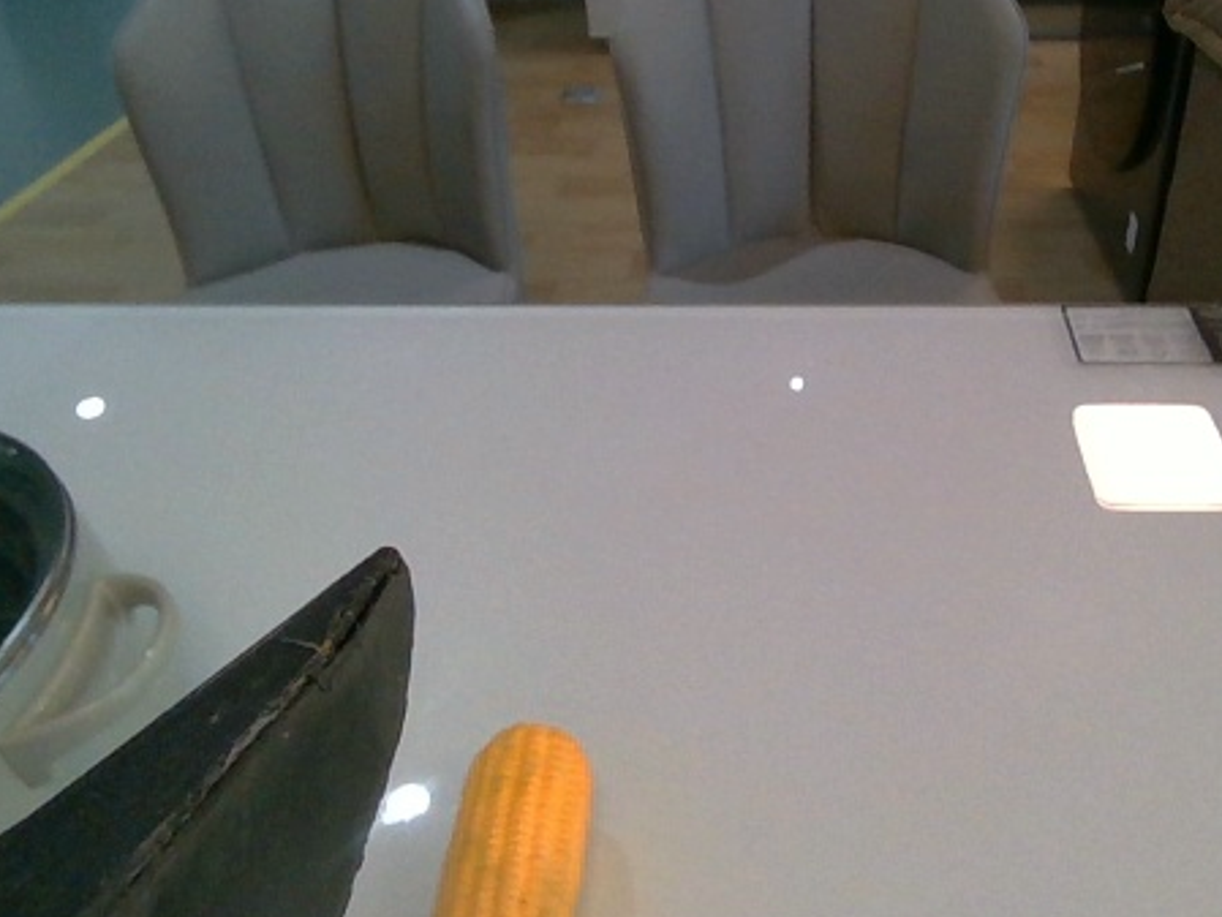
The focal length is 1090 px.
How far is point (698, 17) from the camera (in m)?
1.203
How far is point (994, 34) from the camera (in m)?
1.138
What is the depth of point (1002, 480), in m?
0.650
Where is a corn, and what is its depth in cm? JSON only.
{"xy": [510, 872], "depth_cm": 37.4}
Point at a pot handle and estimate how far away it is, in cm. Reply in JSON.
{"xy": [63, 719], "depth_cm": 35.2}
